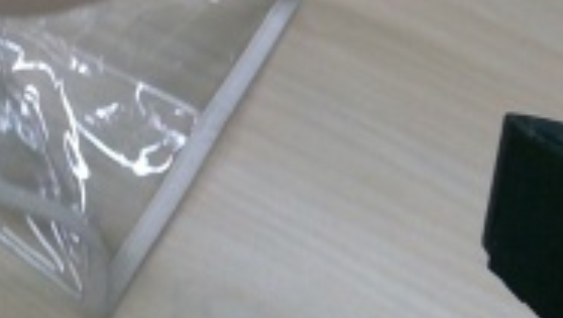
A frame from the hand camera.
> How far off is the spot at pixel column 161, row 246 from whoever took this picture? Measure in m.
I'd estimate 0.267 m.
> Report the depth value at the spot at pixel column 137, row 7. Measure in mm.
326 mm or so.
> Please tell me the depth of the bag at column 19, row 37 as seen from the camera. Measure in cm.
It's 29.9 cm away.
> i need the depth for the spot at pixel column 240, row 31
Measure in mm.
It's 335 mm away.
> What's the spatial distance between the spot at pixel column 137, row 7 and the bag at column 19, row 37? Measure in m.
About 0.063 m apart.
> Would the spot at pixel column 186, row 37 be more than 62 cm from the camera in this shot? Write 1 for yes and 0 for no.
0
